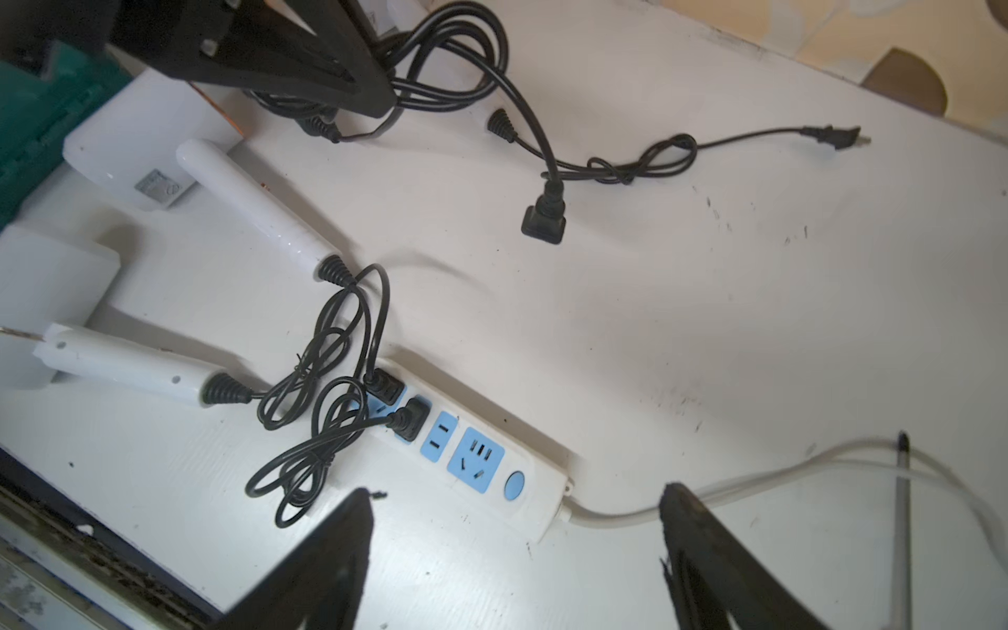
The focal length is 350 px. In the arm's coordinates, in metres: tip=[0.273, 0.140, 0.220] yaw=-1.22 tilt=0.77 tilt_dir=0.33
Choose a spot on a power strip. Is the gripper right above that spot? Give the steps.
Power strip: pixel (478, 460)
Going straight down, the gripper lands at: (506, 460)
Gap right in the image ~ -0.022 m
Gap up in the image ~ -0.001 m
Image right, in the arm's axes = (cos(yaw), sin(yaw)) = (cos(-1.22), sin(-1.22)) = (0.344, -0.939)
Image up, in the arm's axes = (-sin(yaw), cos(yaw)) = (0.939, 0.344)
Move = gap right * image right + gap up * image up = -0.022 * (0.344, -0.939) + (-0.001) * (0.939, 0.344) = (-0.009, 0.020) m
New position = tip + move = (0.273, 0.140) + (-0.009, 0.020) = (0.264, 0.160) m
Length of the move = sqrt((-0.009)**2 + 0.020**2) = 0.022 m
Lined up (within 0.02 m)? 0.022 >= 0.02, so no
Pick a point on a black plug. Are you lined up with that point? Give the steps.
Black plug: pixel (407, 418)
Going straight down, the gripper lands at: (506, 460)
Gap right in the image ~ -0.074 m
Gap up in the image ~ 0.027 m
Image right, in the arm's axes = (cos(yaw), sin(yaw)) = (cos(-1.22), sin(-1.22)) = (0.344, -0.939)
Image up, in the arm's axes = (-sin(yaw), cos(yaw)) = (0.939, 0.344)
Move = gap right * image right + gap up * image up = -0.074 * (0.344, -0.939) + 0.027 * (0.939, 0.344) = (0.000, 0.079) m
New position = tip + move = (0.273, 0.140) + (0.000, 0.079) = (0.273, 0.219) m
Length of the move = sqrt(0.000**2 + 0.079**2) = 0.079 m
Lined up (within 0.02 m)? 0.079 >= 0.02, so no
